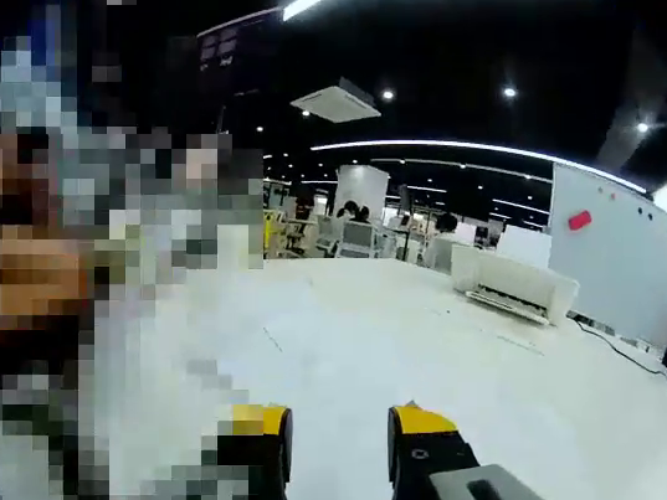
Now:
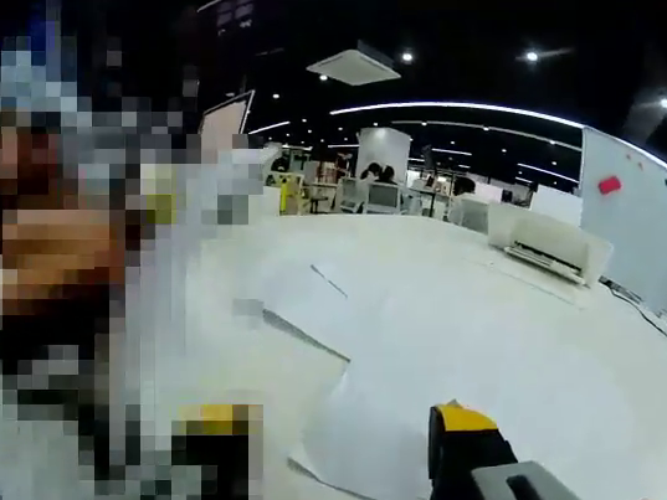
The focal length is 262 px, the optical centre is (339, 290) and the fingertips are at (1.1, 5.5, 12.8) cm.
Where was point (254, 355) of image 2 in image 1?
[202, 412]
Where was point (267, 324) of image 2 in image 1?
[218, 383]
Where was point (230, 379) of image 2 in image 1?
[184, 438]
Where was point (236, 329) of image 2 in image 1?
[189, 388]
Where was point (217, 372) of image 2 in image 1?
[172, 431]
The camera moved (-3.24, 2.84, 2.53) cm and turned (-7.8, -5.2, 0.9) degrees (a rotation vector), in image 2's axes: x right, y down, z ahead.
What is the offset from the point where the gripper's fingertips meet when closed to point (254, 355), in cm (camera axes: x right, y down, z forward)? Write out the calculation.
In image 1: (202, 412)
Lens distortion: too large to triangulate
Estimated depth ≈ 16.4 cm
Right of the camera ≈ -5.7 cm
Down from the camera ≈ 4.3 cm
Offset = (right, down, depth) - fingertips = (-5.7, 4.3, 16.4) - (1.1, 5.5, 12.8) = (-6.8, -1.2, 3.6) cm
Between the fingers? no
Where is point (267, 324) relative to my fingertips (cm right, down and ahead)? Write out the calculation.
In image 1: (218, 383)
Lens distortion: too large to triangulate
Estimated depth ≈ 20.0 cm
Right of the camera = (x - centre x) × depth / focal length = (267 - 339) × 20.0 / 262 = -5.5 cm
Down from the camera = (y - centre y) × depth / focal length = (324 - 290) × 20.0 / 262 = 2.6 cm
Offset = (right, down, depth) - fingertips = (-5.5, 2.6, 20.0) - (1.1, 5.5, 12.8) = (-6.6, -2.9, 7.2) cm
Between the fingers? no
